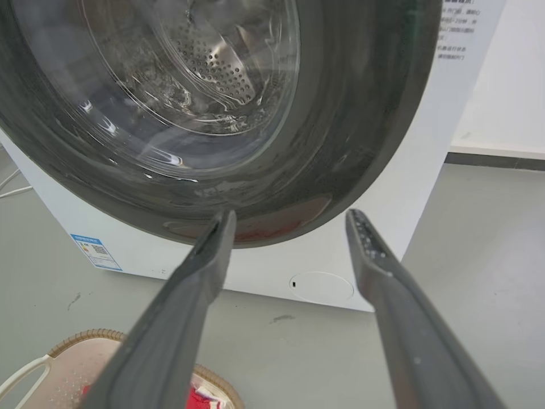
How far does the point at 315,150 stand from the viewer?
0.867 feet

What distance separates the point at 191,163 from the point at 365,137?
232 mm

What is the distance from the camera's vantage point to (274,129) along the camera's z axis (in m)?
0.290

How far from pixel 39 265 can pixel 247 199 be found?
0.685m

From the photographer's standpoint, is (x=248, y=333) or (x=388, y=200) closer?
(x=388, y=200)

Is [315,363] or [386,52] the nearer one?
[386,52]

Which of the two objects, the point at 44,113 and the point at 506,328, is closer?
the point at 44,113

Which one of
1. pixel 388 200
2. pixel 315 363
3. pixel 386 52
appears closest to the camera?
pixel 386 52

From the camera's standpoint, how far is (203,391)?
1.203 ft

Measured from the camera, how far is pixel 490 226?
0.683 metres

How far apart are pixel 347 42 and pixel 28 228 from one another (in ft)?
3.291

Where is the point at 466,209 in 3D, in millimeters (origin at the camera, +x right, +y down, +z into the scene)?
(529, 15, 732)

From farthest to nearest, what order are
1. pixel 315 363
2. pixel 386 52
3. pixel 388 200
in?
pixel 315 363, pixel 388 200, pixel 386 52

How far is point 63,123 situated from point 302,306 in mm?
493

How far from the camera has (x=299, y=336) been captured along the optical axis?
1.703 ft

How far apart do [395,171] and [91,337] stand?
1.501ft

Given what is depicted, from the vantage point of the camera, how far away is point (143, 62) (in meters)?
0.359

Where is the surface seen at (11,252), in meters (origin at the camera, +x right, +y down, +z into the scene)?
(-0.697, 0.128, 0.749)

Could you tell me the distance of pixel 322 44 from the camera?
0.680 ft

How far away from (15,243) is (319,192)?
907 mm

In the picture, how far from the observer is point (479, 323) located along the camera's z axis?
50.5cm

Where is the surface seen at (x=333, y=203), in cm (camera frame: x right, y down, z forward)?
(6.2, -0.1, 28.2)

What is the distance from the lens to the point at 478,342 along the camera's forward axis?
0.479 metres
